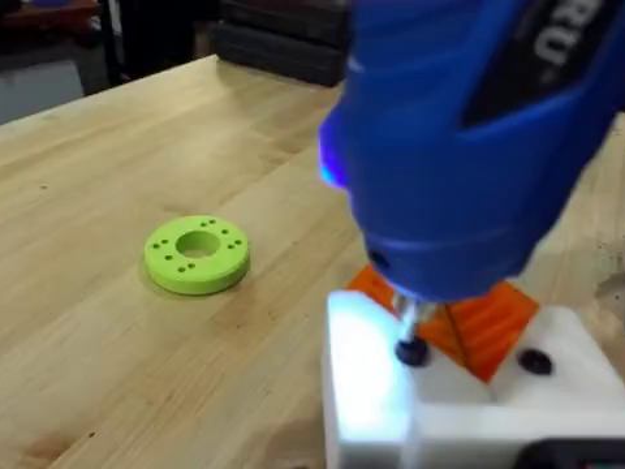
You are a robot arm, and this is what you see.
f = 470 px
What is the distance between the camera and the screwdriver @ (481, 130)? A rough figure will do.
0.09 m
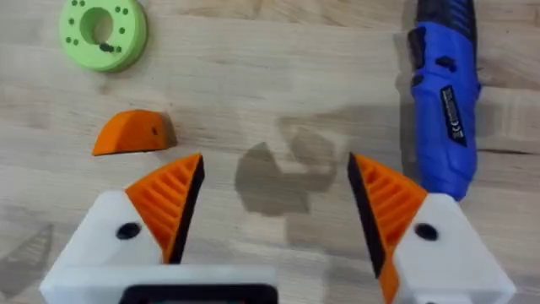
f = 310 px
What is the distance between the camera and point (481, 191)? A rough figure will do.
0.29 m
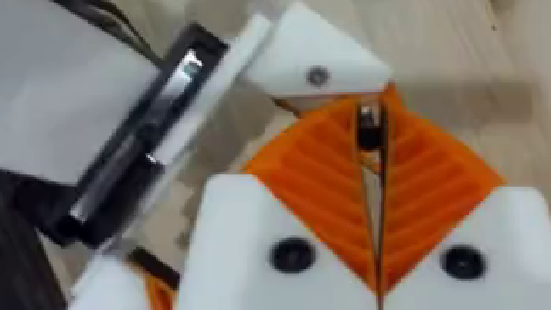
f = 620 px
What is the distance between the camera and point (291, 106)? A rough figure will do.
0.27 m
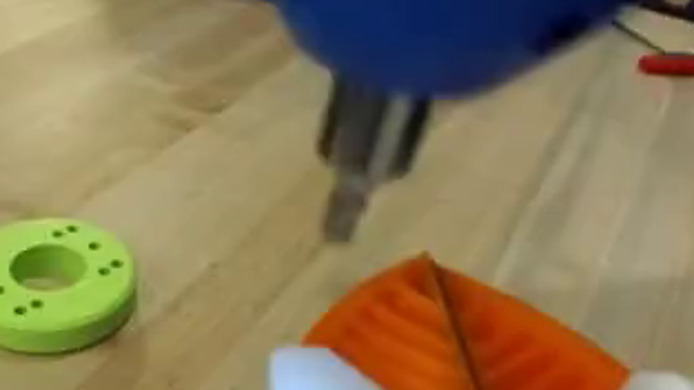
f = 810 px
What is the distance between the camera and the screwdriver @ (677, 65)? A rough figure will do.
0.79 m
